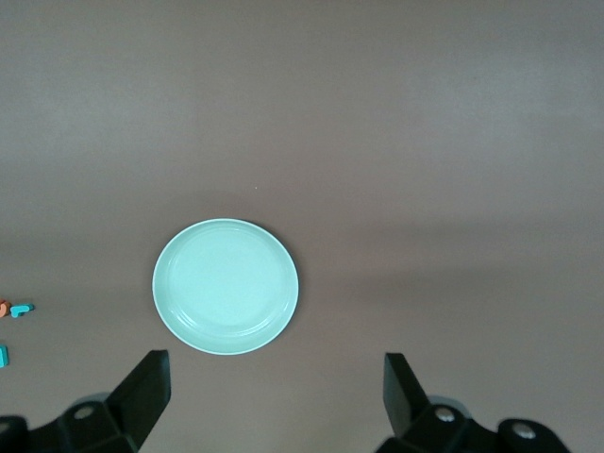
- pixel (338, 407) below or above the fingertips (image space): Below
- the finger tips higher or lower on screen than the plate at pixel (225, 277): Lower
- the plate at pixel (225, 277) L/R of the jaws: Left
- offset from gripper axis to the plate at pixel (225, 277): Left by 99 mm and down by 53 mm
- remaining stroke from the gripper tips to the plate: 356 mm
